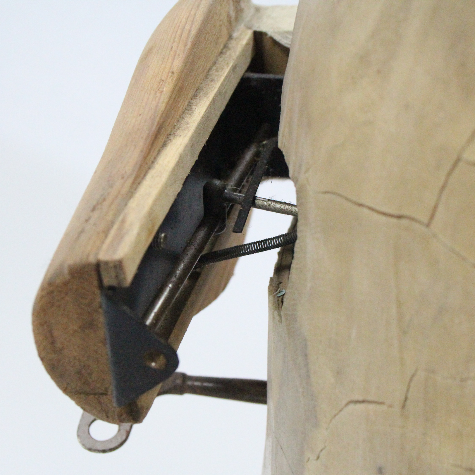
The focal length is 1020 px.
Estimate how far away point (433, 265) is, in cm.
29.4
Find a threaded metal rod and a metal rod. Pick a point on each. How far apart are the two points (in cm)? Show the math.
Threaded metal rod: pixel (248, 249), depth ~ 38.8 cm
Metal rod: pixel (197, 243), depth ~ 38.7 cm
Gap in the image plane ~ 1.9 cm
Depth gap = 38.8 - 38.7 = 0.1 cm
Distance = sqrt(gap in the image plane**2 + depth gap**2) = sqrt(1.9**2 + 0.1**2) = 1.9 cm
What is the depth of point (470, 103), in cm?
28.7
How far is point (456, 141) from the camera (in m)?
0.288
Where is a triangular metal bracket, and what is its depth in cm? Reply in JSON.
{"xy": [134, 352], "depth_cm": 32.8}
